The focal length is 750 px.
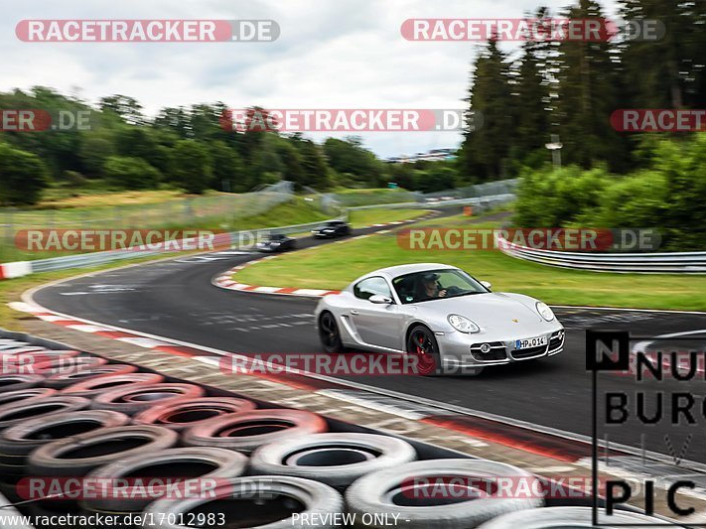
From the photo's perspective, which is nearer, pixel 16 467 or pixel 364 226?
pixel 16 467

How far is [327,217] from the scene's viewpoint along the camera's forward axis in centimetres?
6567

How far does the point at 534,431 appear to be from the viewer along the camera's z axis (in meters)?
5.95

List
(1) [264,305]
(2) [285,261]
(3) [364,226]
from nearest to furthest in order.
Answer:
(1) [264,305] < (2) [285,261] < (3) [364,226]

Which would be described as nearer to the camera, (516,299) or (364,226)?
(516,299)

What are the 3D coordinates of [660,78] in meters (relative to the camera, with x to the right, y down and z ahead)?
(23.32, -14.07, 57.33)

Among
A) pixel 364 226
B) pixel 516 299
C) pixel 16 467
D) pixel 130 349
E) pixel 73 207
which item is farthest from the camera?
pixel 73 207

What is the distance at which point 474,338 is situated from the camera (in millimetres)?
7904

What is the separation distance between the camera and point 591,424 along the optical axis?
609 centimetres

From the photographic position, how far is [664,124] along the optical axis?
163 ft

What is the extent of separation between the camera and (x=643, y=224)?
83.3 feet

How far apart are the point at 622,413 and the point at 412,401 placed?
1920 millimetres

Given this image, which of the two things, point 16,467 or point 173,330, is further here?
point 173,330

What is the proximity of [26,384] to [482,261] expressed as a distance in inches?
962

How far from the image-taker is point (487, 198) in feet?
199

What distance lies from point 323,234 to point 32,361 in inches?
1457

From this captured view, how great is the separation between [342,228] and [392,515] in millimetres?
42287

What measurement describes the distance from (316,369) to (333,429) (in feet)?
13.1

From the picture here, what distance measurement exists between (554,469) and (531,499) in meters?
1.41

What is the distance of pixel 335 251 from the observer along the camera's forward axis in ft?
118

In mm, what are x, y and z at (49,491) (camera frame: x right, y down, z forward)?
(-1692, 1266, 4179)

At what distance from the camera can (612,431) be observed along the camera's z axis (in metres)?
5.68

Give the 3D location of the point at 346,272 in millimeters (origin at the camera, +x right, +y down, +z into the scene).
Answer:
(-252, 288, 27264)
